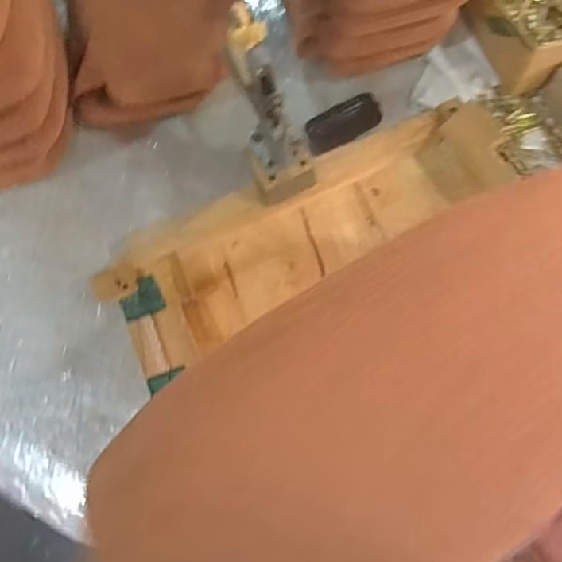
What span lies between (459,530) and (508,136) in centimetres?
60.9

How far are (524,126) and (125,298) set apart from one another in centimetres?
60.1

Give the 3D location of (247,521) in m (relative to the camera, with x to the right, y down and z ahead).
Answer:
(-0.018, 0.137, 0.328)

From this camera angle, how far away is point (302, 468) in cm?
33.2

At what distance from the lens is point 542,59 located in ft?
2.302

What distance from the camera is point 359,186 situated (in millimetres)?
754

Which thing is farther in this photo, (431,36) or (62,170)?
(62,170)

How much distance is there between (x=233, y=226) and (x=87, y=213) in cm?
21.5

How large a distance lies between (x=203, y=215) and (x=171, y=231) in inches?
1.80

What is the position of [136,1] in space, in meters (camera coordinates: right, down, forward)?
(-0.196, -0.379, 0.731)

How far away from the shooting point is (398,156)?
720 mm

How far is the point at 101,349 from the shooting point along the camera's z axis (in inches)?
29.51

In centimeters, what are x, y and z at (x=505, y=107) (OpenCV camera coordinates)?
(33.1, -25.6, 77.5)

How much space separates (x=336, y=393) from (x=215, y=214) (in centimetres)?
43.7

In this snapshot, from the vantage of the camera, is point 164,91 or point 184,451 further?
point 164,91

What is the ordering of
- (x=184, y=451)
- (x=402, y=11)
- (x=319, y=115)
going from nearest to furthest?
1. (x=184, y=451)
2. (x=402, y=11)
3. (x=319, y=115)

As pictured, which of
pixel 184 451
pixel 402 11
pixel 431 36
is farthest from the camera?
pixel 431 36

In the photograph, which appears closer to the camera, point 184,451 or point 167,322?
point 184,451

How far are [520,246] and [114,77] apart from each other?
22.51 inches

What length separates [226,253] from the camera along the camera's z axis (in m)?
0.735

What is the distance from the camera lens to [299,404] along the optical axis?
0.333m

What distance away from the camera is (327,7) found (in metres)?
0.646

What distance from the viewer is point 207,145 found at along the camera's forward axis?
2.669 ft
